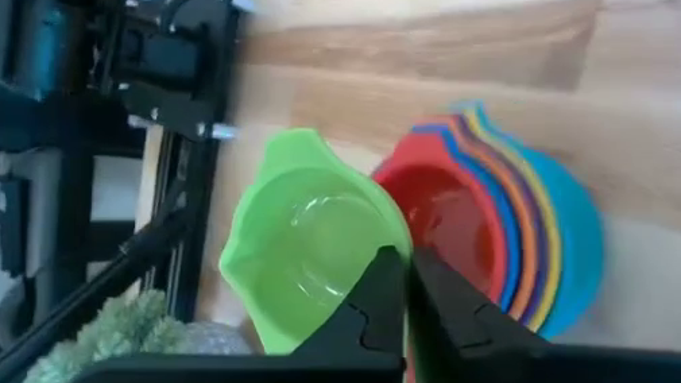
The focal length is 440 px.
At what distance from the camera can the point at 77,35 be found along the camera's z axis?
1.012 feet

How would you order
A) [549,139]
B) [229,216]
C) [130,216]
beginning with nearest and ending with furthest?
[549,139] → [229,216] → [130,216]

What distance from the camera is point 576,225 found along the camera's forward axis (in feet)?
0.45

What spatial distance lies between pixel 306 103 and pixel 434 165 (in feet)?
0.58

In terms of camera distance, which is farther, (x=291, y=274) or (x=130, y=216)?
(x=130, y=216)

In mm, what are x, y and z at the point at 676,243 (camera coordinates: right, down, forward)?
(116, 18, 146)

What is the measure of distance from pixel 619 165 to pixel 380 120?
126 mm

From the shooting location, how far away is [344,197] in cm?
12.5

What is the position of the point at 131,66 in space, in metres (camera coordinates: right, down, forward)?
(-0.164, -0.098, 0.349)

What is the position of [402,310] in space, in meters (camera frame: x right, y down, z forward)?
(0.010, 0.020, 0.072)

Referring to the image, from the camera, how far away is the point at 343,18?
277mm

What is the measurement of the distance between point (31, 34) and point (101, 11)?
50 millimetres

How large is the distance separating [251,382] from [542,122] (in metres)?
0.18

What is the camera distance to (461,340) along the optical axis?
0.203ft

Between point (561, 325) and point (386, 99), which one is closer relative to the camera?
point (561, 325)

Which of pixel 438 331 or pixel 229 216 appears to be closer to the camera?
pixel 438 331

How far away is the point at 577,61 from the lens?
0.562 ft

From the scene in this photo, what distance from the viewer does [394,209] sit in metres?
0.11

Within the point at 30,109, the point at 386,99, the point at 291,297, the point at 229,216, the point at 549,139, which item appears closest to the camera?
the point at 291,297

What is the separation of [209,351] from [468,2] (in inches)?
10.19

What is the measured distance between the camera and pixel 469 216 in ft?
0.49

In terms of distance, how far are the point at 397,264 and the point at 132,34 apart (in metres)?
0.33

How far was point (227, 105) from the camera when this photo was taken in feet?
1.27
